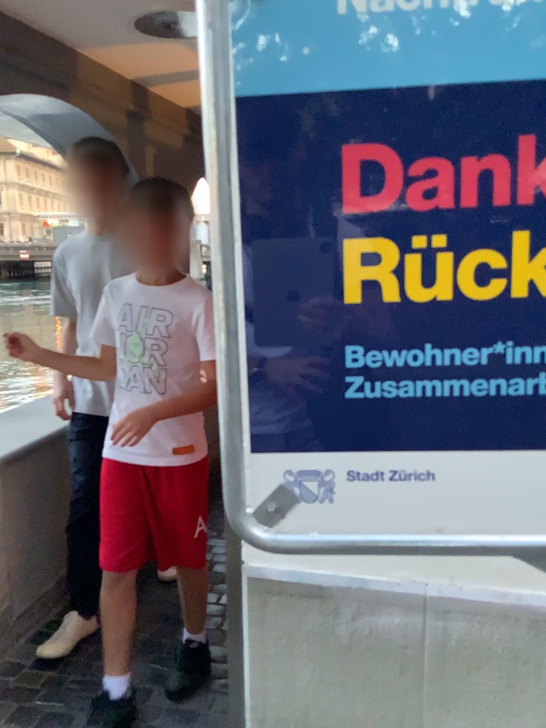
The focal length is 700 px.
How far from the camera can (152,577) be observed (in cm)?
227

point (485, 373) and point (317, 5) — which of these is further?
point (485, 373)

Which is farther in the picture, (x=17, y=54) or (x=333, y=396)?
(x=17, y=54)

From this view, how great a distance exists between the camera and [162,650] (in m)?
2.27

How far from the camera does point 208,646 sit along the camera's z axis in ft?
7.03

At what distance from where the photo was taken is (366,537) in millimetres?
803

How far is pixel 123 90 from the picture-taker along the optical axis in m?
3.30

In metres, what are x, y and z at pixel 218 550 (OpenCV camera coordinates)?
(-0.13, 0.44, 1.61)

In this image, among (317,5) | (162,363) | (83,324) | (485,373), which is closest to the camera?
(317,5)

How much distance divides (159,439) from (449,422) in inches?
52.1

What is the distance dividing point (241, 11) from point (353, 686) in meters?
1.28

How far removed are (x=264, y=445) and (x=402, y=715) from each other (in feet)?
3.06

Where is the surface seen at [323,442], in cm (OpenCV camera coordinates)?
(6, 9, 80)

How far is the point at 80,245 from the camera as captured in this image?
2.51 metres

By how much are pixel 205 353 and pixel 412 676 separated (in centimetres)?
107

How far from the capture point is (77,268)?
2.52m

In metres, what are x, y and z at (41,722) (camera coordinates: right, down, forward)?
(-0.68, 1.06, 2.03)

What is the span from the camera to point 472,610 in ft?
4.44

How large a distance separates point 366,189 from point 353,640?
1014mm

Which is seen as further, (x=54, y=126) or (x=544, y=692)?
(x=54, y=126)

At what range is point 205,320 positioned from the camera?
2.02 meters

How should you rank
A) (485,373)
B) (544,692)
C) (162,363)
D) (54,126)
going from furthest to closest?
(54,126), (162,363), (544,692), (485,373)

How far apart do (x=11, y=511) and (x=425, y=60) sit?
2.18 m
